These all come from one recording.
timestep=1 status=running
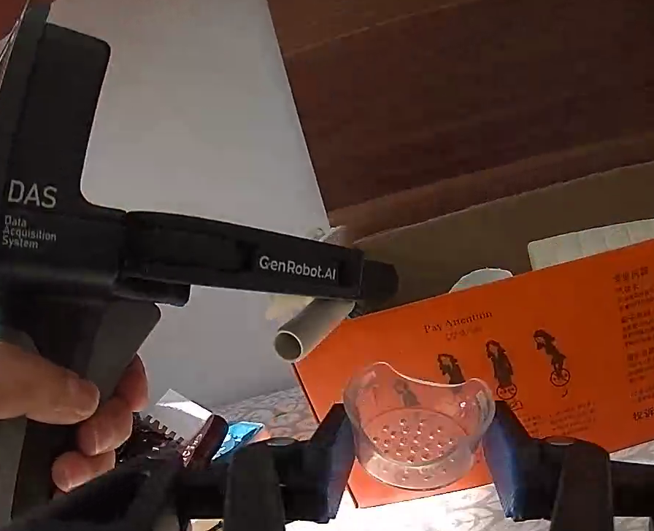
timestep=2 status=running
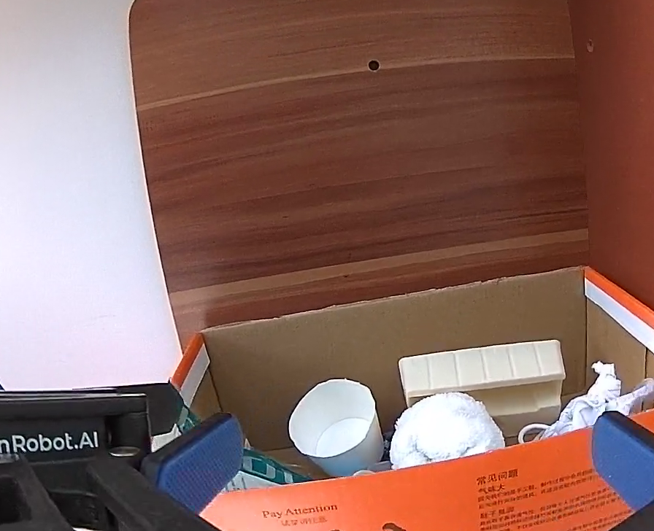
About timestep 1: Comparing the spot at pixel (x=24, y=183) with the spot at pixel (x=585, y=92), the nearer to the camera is the spot at pixel (x=24, y=183).
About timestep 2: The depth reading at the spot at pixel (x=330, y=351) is 397 mm.
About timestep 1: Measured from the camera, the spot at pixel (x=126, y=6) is 485 mm away.
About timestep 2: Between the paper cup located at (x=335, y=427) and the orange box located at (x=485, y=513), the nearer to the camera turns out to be the orange box.
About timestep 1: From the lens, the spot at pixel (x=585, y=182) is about 387 mm away.
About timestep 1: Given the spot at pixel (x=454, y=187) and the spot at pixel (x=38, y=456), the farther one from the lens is the spot at pixel (x=454, y=187).
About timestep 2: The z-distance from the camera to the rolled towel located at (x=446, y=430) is 313 mm.
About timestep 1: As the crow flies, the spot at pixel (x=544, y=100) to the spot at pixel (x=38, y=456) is 403 mm.
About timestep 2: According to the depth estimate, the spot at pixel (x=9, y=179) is 402 mm from the camera.
